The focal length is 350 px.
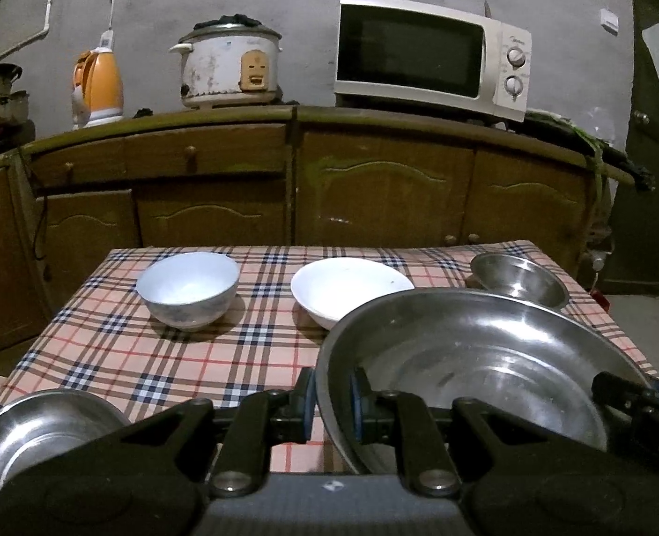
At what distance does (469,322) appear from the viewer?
0.227 meters

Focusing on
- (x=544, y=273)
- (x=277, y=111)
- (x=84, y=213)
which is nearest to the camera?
(x=544, y=273)

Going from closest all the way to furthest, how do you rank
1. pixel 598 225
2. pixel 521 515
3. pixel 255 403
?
pixel 521 515
pixel 255 403
pixel 598 225

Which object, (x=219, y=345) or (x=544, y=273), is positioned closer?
(x=219, y=345)

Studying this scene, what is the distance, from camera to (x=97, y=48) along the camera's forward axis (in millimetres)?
680

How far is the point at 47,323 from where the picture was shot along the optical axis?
855 mm

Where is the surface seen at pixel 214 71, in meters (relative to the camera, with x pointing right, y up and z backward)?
(-0.286, 0.493, -0.740)

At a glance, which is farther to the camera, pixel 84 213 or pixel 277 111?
pixel 84 213

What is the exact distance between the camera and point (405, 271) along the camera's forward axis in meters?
0.566

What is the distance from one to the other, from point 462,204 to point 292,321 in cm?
50.2

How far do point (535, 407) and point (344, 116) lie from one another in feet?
2.066

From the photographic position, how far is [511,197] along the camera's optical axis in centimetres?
72.5

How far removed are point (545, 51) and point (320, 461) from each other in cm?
146.4

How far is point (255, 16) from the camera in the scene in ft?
3.129

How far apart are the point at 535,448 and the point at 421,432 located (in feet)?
0.094

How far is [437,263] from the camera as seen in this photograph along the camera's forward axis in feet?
1.970

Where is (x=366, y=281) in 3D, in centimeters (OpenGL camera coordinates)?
(5.1, -1.8, -47.5)

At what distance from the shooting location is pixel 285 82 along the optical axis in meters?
1.062

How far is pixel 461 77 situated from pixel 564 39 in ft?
2.629

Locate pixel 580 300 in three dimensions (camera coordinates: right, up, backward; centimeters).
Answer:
(45.9, -4.9, -51.8)

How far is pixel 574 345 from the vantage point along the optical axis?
19.8 centimetres

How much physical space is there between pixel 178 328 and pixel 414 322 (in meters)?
0.286
